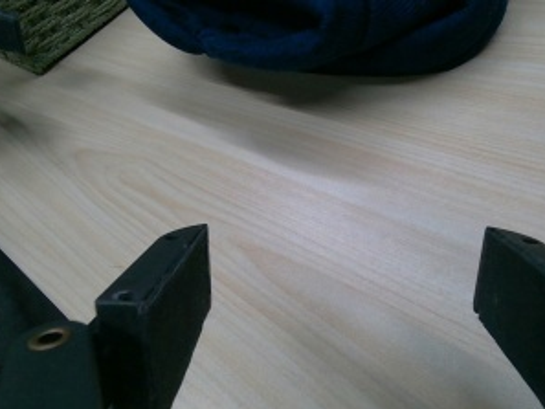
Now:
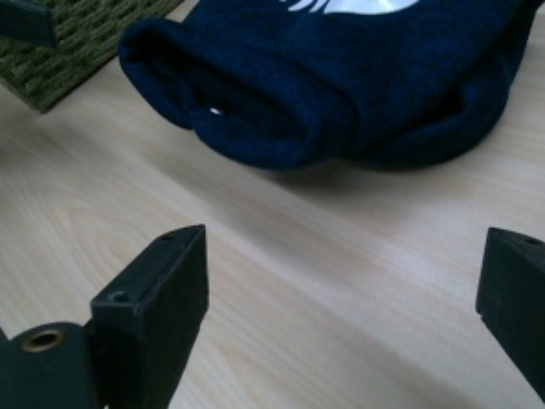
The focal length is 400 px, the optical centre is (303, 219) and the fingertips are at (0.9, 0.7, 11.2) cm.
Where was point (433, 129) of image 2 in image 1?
[440, 25]
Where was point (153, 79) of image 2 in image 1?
[159, 8]
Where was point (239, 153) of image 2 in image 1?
[253, 52]
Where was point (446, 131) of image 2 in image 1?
[452, 26]
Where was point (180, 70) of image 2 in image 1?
[186, 3]
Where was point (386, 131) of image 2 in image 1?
[394, 27]
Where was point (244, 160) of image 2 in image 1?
[259, 62]
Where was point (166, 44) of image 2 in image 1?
out of view
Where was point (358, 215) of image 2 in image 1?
[369, 122]
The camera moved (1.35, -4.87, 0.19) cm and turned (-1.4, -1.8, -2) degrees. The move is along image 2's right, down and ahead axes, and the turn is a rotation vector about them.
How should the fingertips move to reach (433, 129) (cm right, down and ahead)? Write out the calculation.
Same point in image 1: (440, 25)
Lens distortion: small
Corrected for the turn = (440, 25) rotated by (1.4, 1.8, 2) degrees = (463, 16)
Shift in y = 16 - 129 = -113 px
Pixels from centre = 16 - 219 = -203 px
Depth = (focal length × move down - pixels from centre × move ahead) / shift = (400 × (-4.87) - (-203) × 0.19) / (-113) = (-1948 - (-38.57)) / (-113) = -1909.43 / (-113) = 16.9 cm
Right of the camera = (x - centre x) × depth / focal length = (433 - 303) × 16.9 / 400 = 5.5 cm
Down from the camera = (y - centre y) × depth / focal length = (129 - 219) × 16.9 / 400 = -3.8 cm
Offset = (right, down, depth) - fingertips = (5.5, -3.8, 16.9) - (0.9, 0.7, 11.2) = (4.6, -4.5, 5.7) cm
Between the fingers? no
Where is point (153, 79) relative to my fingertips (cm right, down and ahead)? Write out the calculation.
Same point in image 1: (159, 8)
Lens distortion: small
Corrected for the turn = (159, 8) rotated by (1.4, 1.8, 2) degrees = (179, -7)
Shift in y = -7 - 79 = -86 px
Pixels from centre = -7 - 219 = -226 px
Depth = (focal length × move down - pixels from centre × move ahead) / shift = (400 × (-4.87) - (-226) × 0.19) / (-86) = (-1948 - (-42.94)) / (-86) = -1905.06 / (-86) = 22.2 cm
Right of the camera = (x - centre x) × depth / focal length = (153 - 303) × 22.2 / 400 = -8.3 cm
Down from the camera = (y - centre y) × depth / focal length = (79 - 219) × 22.2 / 400 = -7.8 cm
Offset = (right, down, depth) - fingertips = (-8.3, -7.8, 22.2) - (0.9, 0.7, 11.2) = (-9.2, -8.5, 11.0) cm
Between the fingers? no
